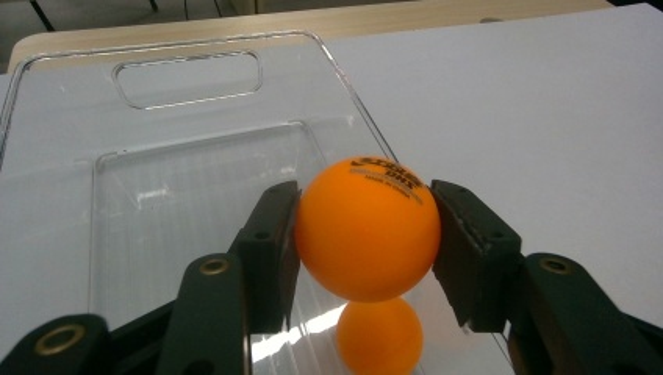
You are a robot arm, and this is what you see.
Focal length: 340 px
How far is the spot at pixel [579, 197] from where the picture was taken?
=> 262 millimeters
Compare the depth of the held ball at [380, 335] and the spot at pixel [523, 49]. Which is farther?
=> the spot at pixel [523, 49]
Going by depth from the camera, is the spot at pixel [502, 352] the nearer one relative to the spot at pixel [235, 297]?
=> nope
what depth is the spot at pixel [460, 289] at
=> 76 millimeters
Let me check the distance from the spot at pixel [523, 49] to the held ball at [380, 335].
=> 378 millimeters
How far is the spot at pixel [510, 138] from the spot at pixel [460, 289]?
=> 260 millimeters
Relative to the camera, is the spot at pixel [199, 228] nearer than the spot at pixel [510, 138]?
=> yep
How far are the spot at pixel [235, 297] and the spot at pixel [502, 352] from each other?
=> 183 millimeters
